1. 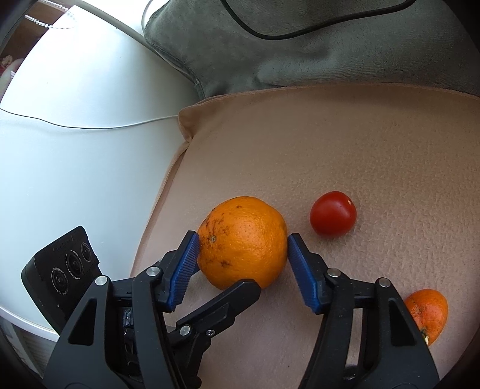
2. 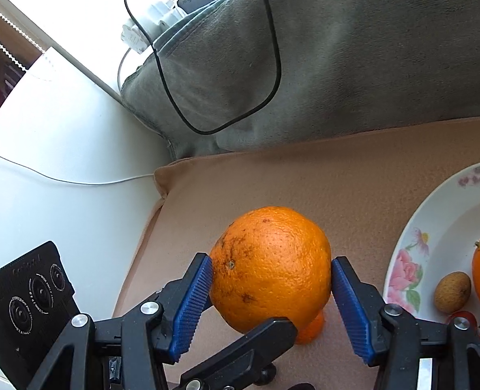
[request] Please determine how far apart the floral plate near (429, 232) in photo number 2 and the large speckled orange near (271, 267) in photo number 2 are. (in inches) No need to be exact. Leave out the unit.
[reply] 5
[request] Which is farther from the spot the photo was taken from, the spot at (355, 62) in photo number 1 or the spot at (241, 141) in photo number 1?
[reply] spot at (241, 141) in photo number 1
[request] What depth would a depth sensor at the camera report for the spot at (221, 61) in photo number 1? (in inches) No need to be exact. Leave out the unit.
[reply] 8
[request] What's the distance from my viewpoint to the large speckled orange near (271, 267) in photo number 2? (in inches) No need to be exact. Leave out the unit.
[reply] 4
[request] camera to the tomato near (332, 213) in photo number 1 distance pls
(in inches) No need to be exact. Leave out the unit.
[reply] 4
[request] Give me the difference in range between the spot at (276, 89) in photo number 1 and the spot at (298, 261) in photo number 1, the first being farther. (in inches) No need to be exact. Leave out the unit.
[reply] 4
